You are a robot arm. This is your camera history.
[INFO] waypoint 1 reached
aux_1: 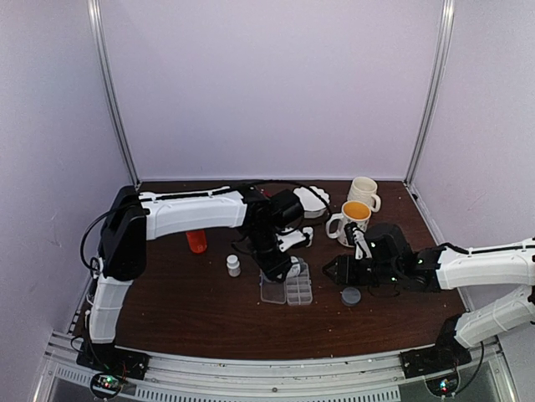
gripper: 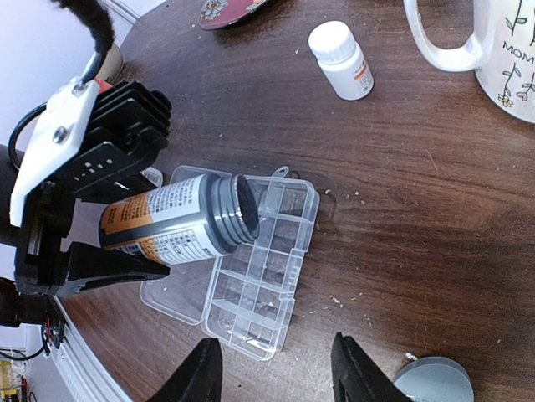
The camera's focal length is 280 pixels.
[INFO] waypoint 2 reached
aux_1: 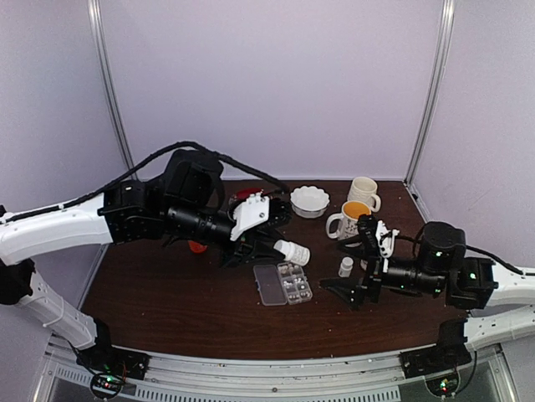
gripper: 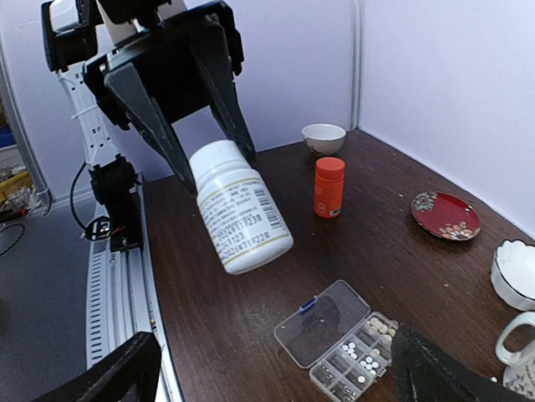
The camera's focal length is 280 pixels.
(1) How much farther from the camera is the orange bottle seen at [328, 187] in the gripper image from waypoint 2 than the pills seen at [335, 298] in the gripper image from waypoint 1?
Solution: 32.4 cm.
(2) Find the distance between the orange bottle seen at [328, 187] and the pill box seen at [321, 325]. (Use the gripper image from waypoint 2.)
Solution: 24.2 cm.
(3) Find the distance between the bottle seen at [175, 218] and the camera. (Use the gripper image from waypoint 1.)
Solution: 15.3 cm.
